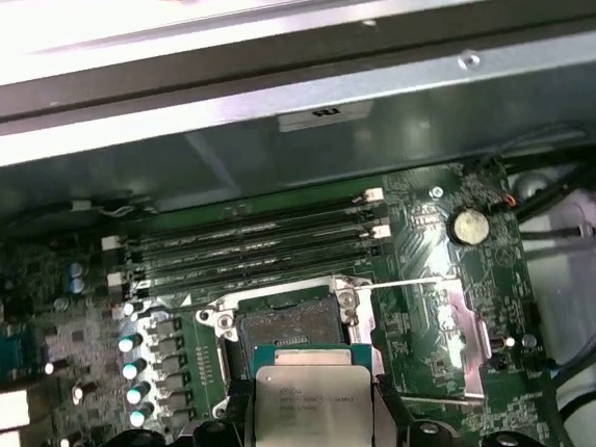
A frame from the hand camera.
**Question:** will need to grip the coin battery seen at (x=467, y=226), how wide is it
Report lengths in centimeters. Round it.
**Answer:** 2

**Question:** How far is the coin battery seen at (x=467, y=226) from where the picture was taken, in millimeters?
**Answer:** 235

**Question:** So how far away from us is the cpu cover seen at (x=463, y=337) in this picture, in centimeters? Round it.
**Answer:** 24

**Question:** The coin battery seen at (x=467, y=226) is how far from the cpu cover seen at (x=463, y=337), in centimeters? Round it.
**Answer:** 6

